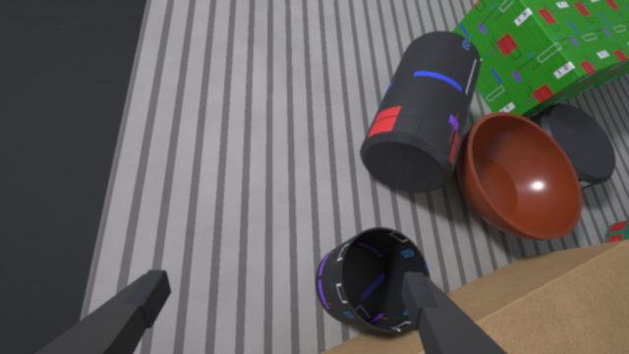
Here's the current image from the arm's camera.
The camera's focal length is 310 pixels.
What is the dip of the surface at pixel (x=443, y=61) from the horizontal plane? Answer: 17 deg.
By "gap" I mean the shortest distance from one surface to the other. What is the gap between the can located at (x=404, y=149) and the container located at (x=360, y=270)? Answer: 5 centimeters.
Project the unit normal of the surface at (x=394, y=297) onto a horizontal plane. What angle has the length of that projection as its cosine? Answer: 2 deg.
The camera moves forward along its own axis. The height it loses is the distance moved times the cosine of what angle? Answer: 28 deg.
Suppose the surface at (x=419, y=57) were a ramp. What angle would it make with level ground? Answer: 51 deg.
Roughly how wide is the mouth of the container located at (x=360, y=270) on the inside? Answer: 5 centimeters.
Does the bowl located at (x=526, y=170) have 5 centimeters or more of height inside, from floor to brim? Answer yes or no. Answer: No.
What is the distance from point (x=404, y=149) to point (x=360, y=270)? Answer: 9 centimeters.
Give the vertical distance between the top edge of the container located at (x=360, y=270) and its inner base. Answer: 5 centimeters.
